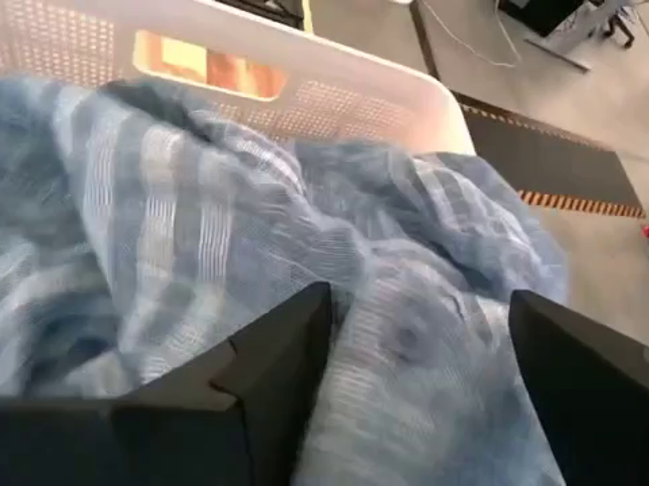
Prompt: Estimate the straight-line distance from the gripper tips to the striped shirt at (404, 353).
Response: approximately 9 mm

